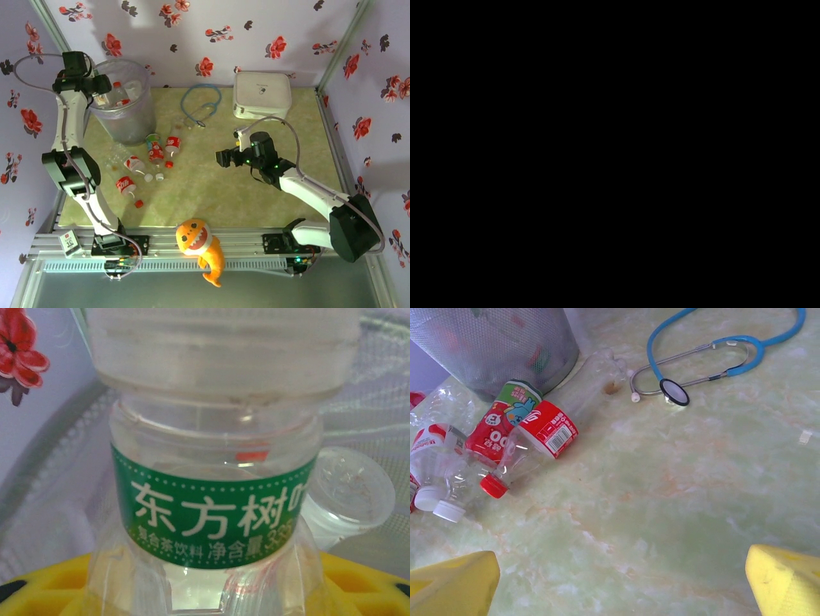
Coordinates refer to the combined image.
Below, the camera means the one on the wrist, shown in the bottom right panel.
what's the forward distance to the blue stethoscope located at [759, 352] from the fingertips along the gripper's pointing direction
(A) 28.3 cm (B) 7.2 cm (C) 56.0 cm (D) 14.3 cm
(A)
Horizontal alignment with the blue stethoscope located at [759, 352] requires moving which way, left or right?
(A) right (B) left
(A)
